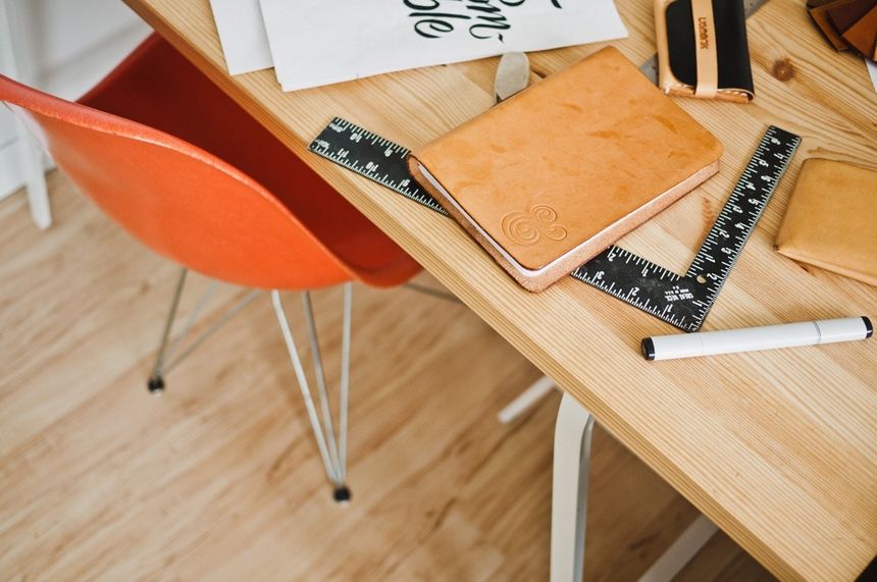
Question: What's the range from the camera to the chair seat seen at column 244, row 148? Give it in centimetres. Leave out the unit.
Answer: 113.5

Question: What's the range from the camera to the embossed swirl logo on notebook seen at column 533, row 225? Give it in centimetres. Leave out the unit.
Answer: 82.0

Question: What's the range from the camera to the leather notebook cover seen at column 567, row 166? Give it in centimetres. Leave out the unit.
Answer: 84.7

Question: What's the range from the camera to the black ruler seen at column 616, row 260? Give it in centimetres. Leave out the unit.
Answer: 84.9

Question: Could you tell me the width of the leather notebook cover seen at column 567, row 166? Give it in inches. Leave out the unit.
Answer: 5.1

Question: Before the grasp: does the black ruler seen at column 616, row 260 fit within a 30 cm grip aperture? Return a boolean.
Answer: True

